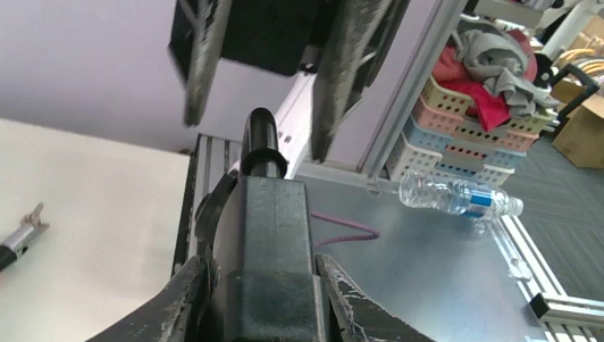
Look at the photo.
How far does the camera sit from point (595, 291)?
Answer: roughly 227.6 cm
I want to know how far point (1, 226) is from point (238, 139).
Answer: roughly 39.7 cm
What's the depth to point (399, 185)?
Answer: roughly 85.0 cm
does point (238, 139) exceed 100 cm in distance from the camera
True or false?
Answer: false
Which has the larger depth value, point (1, 226) or point (501, 315)?
Answer: point (501, 315)
Which lies at the greater depth: point (27, 6) or point (584, 123)?
Answer: point (584, 123)
What's the 3D distance point (399, 185) to point (27, 6)?
Answer: roughly 62.8 cm
what is distance between point (501, 315) and point (584, 123)
Answer: roughly 316.8 cm
